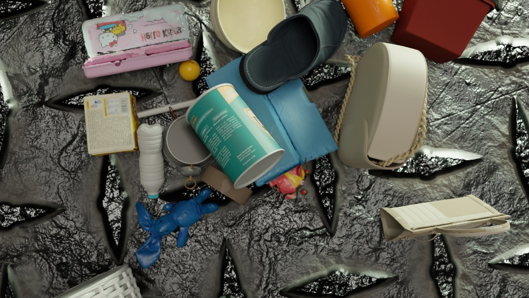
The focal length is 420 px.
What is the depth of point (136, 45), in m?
0.728
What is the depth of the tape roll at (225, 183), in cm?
74.5
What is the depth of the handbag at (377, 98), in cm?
71.0
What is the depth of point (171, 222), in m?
0.716
